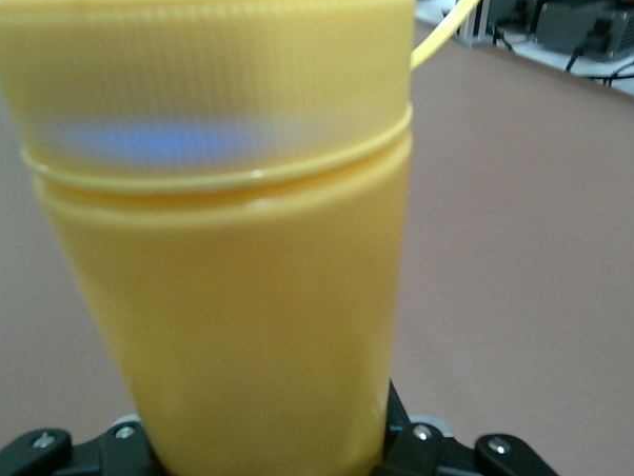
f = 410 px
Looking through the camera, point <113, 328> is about 7 centimetres away.
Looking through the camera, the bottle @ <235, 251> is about 6 centimetres away.
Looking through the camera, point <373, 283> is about 7 centimetres away.
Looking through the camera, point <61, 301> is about 25 centimetres away.
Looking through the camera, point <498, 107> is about 43 centimetres away.
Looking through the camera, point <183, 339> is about 7 centimetres away.
